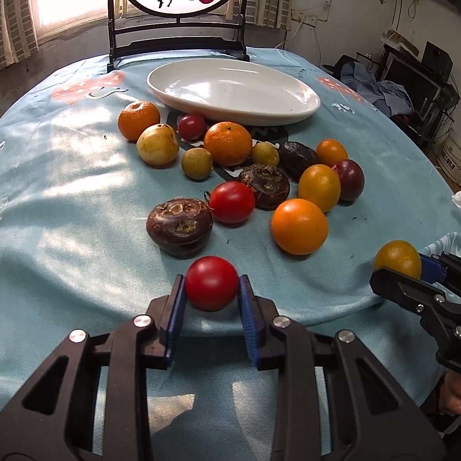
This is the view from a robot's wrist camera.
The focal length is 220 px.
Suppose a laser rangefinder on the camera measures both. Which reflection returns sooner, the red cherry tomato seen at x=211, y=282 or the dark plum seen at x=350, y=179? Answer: The red cherry tomato
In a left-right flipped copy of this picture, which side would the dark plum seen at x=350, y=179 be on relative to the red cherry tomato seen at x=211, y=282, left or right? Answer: Left
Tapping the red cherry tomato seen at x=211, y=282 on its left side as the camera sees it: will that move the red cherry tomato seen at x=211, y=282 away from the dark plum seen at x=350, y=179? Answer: No
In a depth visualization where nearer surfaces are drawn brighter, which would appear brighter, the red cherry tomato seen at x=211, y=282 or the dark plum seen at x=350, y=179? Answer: The red cherry tomato
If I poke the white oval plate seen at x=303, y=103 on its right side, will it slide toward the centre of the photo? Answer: Yes
